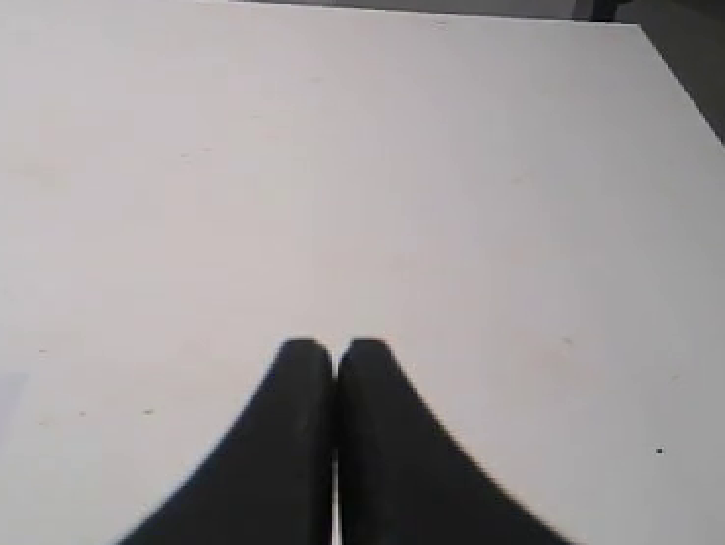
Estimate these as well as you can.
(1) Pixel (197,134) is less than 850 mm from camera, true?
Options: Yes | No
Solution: Yes
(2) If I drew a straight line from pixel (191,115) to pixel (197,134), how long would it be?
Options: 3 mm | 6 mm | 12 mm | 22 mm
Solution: 22 mm
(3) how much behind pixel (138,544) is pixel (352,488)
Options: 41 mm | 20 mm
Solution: 20 mm
